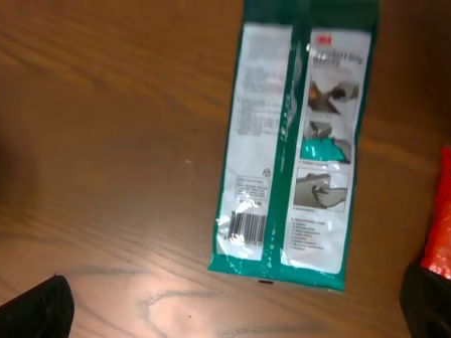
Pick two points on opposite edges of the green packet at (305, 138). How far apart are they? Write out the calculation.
Actual size ≈ 12.9 cm
Edges: (229, 129), (356, 145)
Size in the image = √((356 - 229)² + (145 - 129)²) = 128 px
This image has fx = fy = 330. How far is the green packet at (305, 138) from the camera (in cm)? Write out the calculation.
Depth = focal length · actual size / size in the image = 330 · 12.9 / 128 = 33.3 cm
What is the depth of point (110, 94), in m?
0.360
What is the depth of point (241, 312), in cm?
34.6
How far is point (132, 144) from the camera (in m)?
0.357
